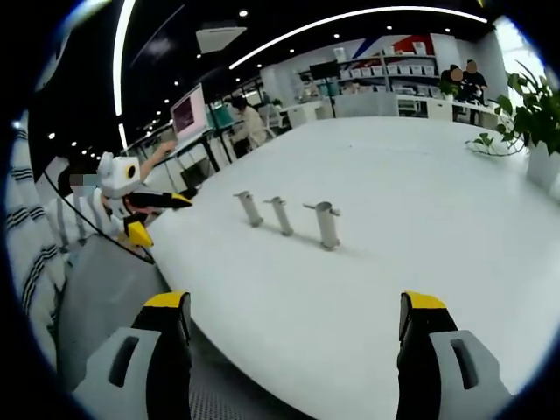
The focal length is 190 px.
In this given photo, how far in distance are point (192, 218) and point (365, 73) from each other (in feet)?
17.918

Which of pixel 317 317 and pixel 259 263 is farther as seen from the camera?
pixel 259 263

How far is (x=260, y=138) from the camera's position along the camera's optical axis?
234.1cm

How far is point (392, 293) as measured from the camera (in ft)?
0.523

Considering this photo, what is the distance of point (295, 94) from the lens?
4.491 m

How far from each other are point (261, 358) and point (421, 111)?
4626 mm

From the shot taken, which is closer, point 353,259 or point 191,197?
point 353,259

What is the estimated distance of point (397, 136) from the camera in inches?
21.11

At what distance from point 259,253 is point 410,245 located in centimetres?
21.3

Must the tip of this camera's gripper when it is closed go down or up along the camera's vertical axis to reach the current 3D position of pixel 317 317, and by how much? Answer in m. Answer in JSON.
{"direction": "down", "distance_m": 0.045}

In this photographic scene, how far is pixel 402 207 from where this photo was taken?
0.845 feet

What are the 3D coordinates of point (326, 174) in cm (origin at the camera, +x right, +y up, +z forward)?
(8.5, 8.9, 41.9)

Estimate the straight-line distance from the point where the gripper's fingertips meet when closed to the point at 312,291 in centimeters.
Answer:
7.6

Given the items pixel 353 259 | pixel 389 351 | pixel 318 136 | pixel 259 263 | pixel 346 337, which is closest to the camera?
pixel 389 351

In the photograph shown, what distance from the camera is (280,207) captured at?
0.256m

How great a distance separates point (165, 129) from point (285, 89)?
3.765 meters

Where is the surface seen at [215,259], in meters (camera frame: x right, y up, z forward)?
(-0.123, -0.076, 0.280)

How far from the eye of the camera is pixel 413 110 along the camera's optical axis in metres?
2.954

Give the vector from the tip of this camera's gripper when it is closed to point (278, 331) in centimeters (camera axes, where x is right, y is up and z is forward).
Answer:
(-1.6, -6.0, 3.7)

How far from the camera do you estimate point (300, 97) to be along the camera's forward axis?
13.888ft

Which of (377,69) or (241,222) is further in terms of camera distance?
(377,69)

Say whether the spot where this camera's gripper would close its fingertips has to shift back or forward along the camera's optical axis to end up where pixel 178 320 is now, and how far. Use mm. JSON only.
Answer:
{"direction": "back", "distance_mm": 58}

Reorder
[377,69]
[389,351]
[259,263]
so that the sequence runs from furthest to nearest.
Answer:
[377,69], [259,263], [389,351]

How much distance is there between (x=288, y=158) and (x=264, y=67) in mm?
5819

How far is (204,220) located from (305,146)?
448 mm

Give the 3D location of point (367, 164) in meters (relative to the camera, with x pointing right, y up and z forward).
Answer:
(0.186, 0.118, 0.410)

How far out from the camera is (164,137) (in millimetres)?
4228
